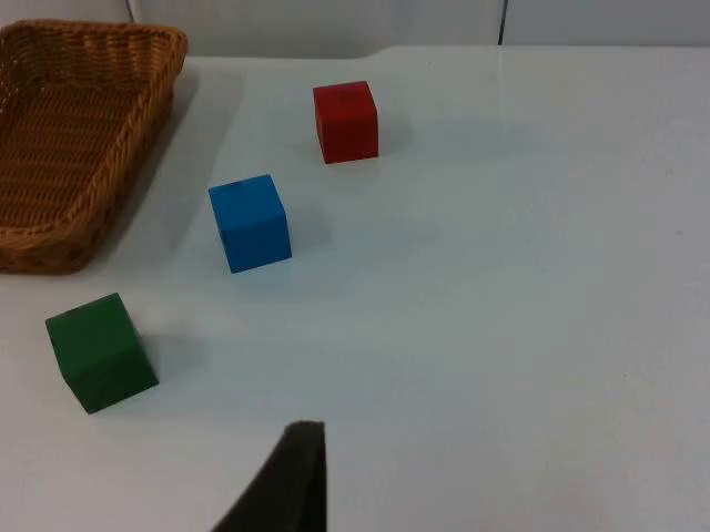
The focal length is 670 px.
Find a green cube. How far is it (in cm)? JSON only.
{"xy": [101, 353], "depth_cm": 42.6}
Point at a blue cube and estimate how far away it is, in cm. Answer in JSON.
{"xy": [250, 222], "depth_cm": 49.7}
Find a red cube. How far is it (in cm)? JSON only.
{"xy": [346, 123], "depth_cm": 57.9}
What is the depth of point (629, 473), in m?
0.412
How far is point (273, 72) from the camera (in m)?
0.707
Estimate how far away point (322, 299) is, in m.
0.508
